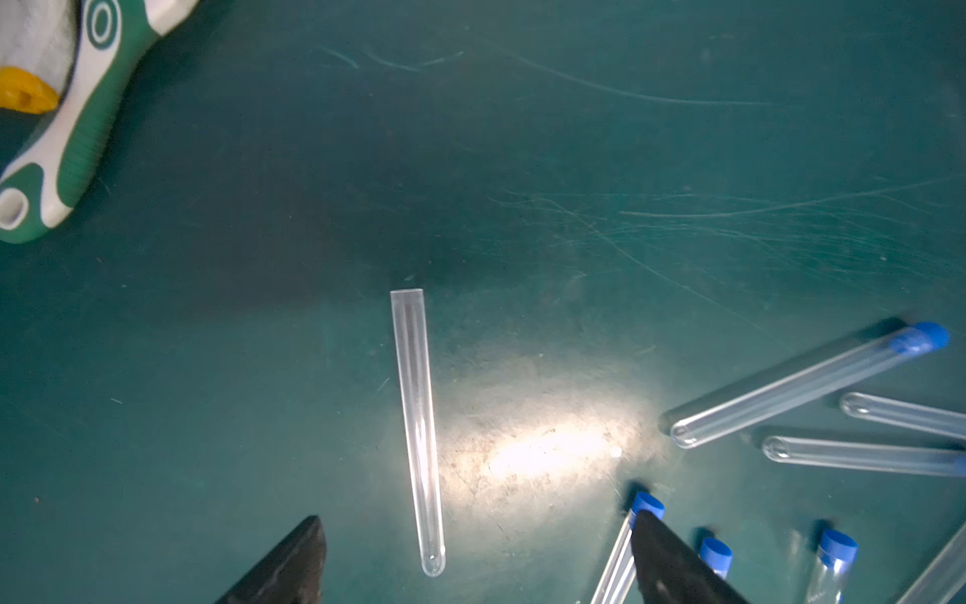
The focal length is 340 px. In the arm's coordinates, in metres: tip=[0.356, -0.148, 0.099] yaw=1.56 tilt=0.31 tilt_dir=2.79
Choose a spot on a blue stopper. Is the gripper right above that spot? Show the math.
Blue stopper: at (716, 552)
Where the gripper would land: (461, 388)
Offset right in the image ≈ 0.151 m
Offset up in the image ≈ -0.099 m
Image right, in the arm's axes = (cos(yaw), sin(yaw)) = (cos(1.56), sin(1.56)) = (0.011, 1.000)
Image up, in the arm's axes = (-sin(yaw), cos(yaw)) = (-1.000, 0.011)
Move = offset right × image right + offset up × image up = 0.151 × (0.011, 1.000) + (-0.099) × (-1.000, 0.011) = (0.101, 0.150) m
Goal = tip + move = (0.356, -0.148) + (0.101, 0.150) = (0.457, 0.002) m
Length of the move = √(0.101² + 0.150²) = 0.181 m
Lined up (within 0.02 m)? 0.181 ≥ 0.02, so no
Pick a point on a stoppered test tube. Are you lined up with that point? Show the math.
Stoppered test tube: at (786, 449)
Where the gripper would land: (461, 388)
Offset right in the image ≈ 0.198 m
Offset up in the image ≈ -0.045 m
Image right, in the arm's axes = (cos(yaw), sin(yaw)) = (cos(1.56), sin(1.56)) = (0.011, 1.000)
Image up, in the arm's axes = (-sin(yaw), cos(yaw)) = (-1.000, 0.011)
Move = offset right × image right + offset up × image up = 0.198 × (0.011, 1.000) + (-0.045) × (-1.000, 0.011) = (0.047, 0.198) m
Goal = tip + move = (0.356, -0.148) + (0.047, 0.198) = (0.403, 0.050) m
Length of the move = √(0.047² + 0.198²) = 0.204 m
Lined up (within 0.02 m)? 0.204 ≥ 0.02, so no
